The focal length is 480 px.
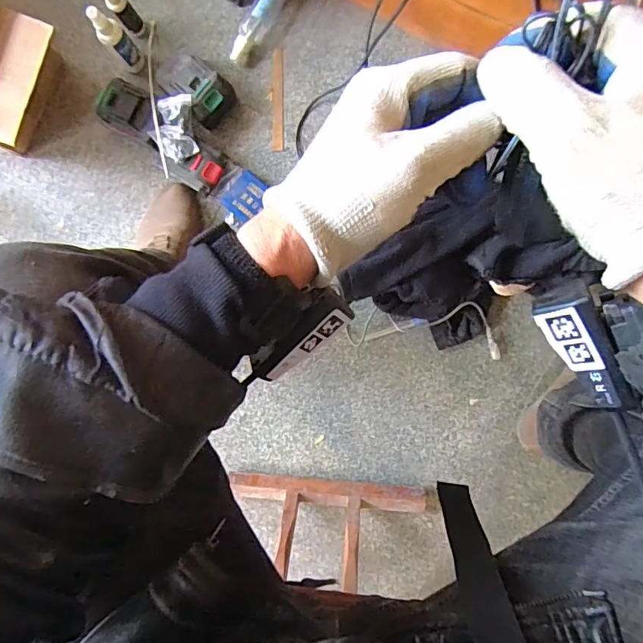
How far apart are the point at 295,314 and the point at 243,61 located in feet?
2.04

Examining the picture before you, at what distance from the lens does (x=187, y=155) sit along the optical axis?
703mm

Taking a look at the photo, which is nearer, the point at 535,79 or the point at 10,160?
the point at 535,79

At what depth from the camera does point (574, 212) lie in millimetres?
227

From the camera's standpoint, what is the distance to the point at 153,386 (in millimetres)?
219

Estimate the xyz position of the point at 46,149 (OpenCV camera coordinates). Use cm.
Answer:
(-44.4, -27.8, 74.9)

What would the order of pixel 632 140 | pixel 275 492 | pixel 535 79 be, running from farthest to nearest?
pixel 275 492
pixel 535 79
pixel 632 140

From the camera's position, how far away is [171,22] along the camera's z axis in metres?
0.74

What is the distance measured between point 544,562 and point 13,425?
1.177 ft

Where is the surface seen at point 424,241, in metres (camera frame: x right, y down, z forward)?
(0.137, -0.107, 0.644)

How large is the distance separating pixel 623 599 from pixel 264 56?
2.606 feet

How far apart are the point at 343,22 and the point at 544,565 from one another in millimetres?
766

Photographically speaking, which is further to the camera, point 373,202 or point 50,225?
point 50,225

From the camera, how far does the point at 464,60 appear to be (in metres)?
0.24

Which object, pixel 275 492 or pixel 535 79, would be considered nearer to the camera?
pixel 535 79

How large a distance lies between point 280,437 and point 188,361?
0.56m

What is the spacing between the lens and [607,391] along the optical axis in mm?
260

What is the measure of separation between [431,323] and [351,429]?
207mm

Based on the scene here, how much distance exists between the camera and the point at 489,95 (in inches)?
9.30

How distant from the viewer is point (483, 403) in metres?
0.75

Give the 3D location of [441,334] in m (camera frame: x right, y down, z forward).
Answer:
(0.183, 0.019, 0.738)

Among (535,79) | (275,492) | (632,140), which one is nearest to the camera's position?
(632,140)

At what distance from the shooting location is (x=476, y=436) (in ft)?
2.45
